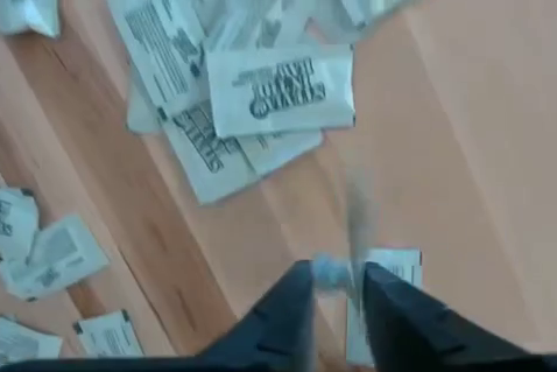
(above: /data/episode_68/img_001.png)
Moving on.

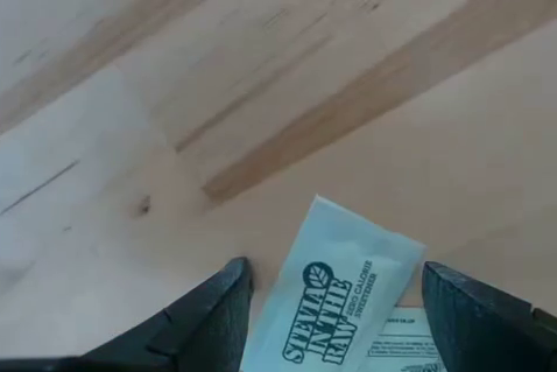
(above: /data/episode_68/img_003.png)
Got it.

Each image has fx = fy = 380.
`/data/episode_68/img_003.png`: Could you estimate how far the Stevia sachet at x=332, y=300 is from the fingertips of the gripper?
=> 9 mm.
